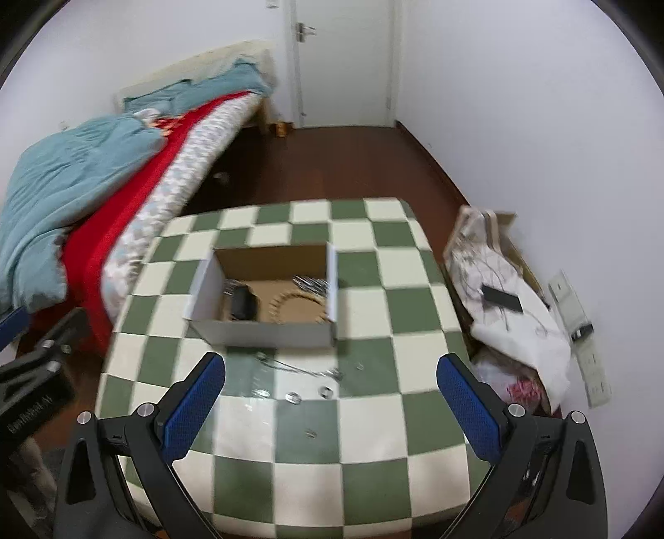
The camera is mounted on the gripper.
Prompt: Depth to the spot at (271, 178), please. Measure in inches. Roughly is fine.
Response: About 58 inches

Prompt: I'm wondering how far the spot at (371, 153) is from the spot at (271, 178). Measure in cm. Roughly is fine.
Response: About 76 centimetres

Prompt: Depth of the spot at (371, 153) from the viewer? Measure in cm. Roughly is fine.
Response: About 169 centimetres

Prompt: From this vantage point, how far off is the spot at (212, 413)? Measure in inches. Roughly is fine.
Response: About 11 inches

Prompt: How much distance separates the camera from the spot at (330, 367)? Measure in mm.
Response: About 312 millimetres

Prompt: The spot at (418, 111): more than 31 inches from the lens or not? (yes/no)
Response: Yes

